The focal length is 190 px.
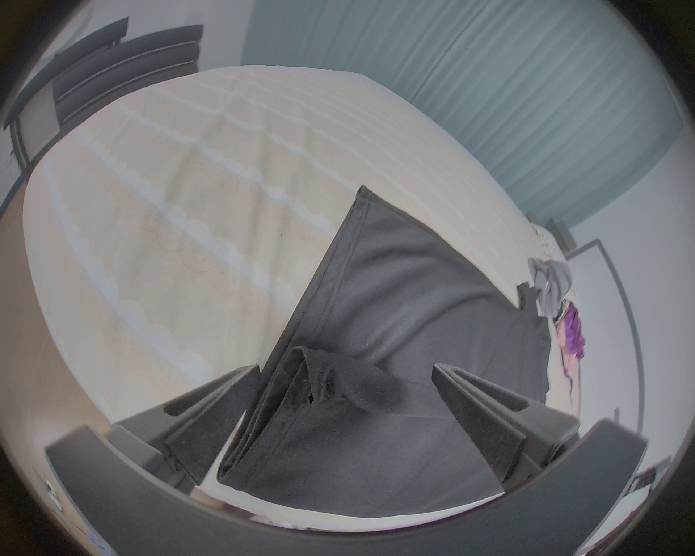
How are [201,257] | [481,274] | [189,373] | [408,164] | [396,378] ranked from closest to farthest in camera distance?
[189,373]
[201,257]
[396,378]
[481,274]
[408,164]

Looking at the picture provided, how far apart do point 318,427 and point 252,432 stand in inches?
1.65

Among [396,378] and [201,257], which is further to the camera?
[396,378]

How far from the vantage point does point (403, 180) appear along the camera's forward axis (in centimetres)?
27.9

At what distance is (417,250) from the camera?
210 mm

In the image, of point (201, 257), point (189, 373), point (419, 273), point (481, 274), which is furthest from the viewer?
point (481, 274)

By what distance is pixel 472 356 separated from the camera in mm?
189

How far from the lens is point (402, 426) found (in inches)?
4.89

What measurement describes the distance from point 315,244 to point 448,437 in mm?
221

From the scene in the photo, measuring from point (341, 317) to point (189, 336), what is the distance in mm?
107

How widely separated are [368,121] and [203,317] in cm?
46.5

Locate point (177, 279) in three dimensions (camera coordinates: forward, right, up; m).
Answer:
(0.104, -0.117, -0.001)

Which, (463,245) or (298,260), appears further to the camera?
(463,245)

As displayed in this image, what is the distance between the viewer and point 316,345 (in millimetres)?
125

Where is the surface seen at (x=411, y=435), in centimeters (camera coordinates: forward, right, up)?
(12.4, 5.4, -13.1)

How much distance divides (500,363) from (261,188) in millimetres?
373

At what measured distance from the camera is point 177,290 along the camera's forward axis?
0.102 meters

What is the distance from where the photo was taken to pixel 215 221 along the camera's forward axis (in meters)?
0.130

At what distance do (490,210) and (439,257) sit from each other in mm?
454

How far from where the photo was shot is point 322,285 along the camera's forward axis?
14.8cm

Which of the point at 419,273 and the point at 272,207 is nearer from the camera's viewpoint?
the point at 272,207

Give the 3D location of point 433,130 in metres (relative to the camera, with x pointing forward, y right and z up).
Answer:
(0.645, 0.379, 0.645)

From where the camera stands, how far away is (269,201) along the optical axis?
159mm
